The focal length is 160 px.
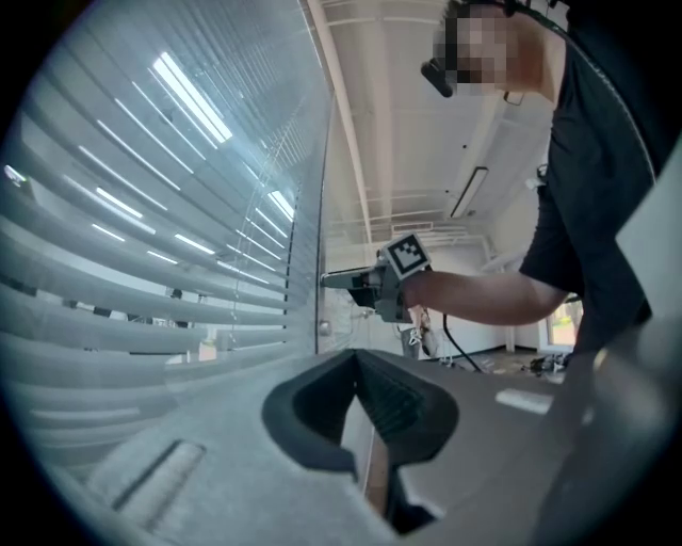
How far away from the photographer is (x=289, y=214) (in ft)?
0.841

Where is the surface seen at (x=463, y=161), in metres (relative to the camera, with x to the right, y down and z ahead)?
(1.987, -1.849, 2.063)

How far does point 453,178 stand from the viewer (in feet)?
8.071

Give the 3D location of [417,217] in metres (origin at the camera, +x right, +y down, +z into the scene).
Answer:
(1.681, -1.256, 3.526)

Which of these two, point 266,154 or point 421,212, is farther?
point 421,212

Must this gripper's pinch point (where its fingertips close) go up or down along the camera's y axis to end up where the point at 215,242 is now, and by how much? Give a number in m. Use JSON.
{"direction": "up", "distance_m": 0.079}

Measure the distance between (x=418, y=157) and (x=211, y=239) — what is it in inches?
119.16

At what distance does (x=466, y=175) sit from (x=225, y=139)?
11.097 feet

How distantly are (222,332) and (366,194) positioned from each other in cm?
345.7

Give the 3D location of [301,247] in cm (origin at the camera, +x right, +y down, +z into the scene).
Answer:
(-8.2, -4.0, 28.5)

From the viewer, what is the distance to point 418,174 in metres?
2.504

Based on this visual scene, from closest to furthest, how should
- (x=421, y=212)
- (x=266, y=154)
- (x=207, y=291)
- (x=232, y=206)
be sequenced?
(x=207, y=291) < (x=232, y=206) < (x=266, y=154) < (x=421, y=212)

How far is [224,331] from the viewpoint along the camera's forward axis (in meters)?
0.124

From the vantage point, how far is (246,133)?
15.6 cm

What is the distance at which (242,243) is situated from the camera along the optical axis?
6.29 inches

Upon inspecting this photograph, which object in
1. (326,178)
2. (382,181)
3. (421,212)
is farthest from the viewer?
(421,212)

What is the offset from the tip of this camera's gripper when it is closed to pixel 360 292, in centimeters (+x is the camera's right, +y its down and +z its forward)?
(2.2, -0.6, 22.0)

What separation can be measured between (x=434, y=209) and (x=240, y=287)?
4098 millimetres

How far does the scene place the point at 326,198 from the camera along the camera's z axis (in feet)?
1.366

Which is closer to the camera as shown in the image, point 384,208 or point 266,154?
point 266,154

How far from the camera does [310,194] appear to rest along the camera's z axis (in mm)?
343

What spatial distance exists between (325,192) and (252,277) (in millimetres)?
328

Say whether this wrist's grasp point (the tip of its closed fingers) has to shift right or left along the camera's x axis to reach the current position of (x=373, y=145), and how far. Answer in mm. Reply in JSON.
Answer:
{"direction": "right", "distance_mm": 411}

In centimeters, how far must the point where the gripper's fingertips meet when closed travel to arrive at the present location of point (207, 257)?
14.7

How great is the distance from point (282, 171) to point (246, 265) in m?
0.184

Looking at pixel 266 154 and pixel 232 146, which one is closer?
pixel 232 146

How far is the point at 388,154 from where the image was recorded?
213.5cm
